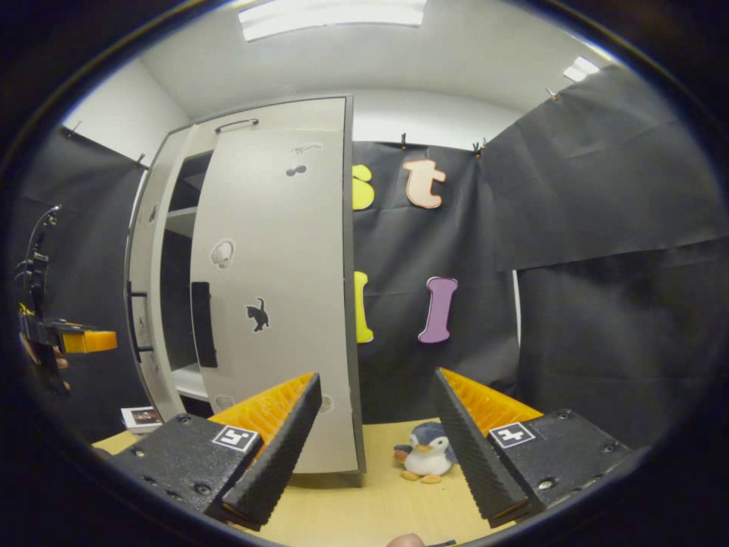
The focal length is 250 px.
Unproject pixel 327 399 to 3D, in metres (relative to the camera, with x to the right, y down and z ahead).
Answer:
(-0.065, 0.248, 0.364)

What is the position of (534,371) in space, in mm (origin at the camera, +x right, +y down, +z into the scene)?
(641, 414, 673)

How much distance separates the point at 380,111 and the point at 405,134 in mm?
334

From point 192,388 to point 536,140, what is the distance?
4.447ft

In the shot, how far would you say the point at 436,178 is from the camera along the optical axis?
3.324ft

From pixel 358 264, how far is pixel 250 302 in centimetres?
59.9

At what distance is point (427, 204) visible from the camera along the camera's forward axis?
39.06 inches

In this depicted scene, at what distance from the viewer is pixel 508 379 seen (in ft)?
2.81

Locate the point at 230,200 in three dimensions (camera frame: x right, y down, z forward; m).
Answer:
(-0.250, -0.155, 0.384)

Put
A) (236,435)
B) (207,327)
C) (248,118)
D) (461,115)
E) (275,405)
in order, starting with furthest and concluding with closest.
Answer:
(461,115)
(248,118)
(207,327)
(275,405)
(236,435)

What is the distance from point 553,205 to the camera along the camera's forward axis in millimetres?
584

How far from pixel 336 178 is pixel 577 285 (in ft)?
2.44

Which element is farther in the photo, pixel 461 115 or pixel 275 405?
pixel 461 115

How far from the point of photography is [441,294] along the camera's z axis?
3.155ft

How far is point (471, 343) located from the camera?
3.073 feet

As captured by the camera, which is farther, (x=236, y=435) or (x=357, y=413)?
(x=357, y=413)

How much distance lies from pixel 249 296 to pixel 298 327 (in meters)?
0.10

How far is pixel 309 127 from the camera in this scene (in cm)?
42.5

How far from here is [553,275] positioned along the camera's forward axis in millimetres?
618

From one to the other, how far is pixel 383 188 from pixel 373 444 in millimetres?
1158

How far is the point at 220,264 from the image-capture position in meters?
0.37

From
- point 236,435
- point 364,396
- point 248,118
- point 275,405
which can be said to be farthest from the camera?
point 364,396

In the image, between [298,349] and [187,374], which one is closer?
[298,349]
